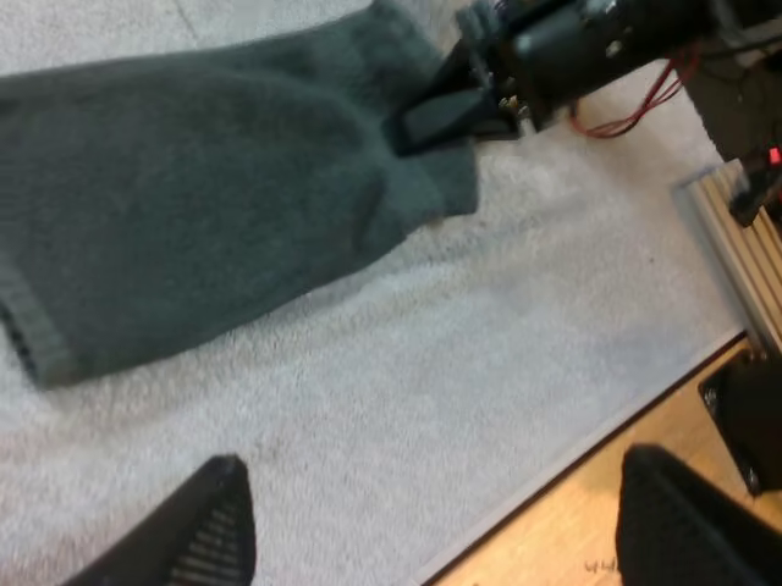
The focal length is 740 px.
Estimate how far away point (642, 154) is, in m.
0.58
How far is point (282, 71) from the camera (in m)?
0.42
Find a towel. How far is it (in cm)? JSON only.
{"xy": [208, 184], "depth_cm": 38.0}
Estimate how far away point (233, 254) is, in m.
0.38
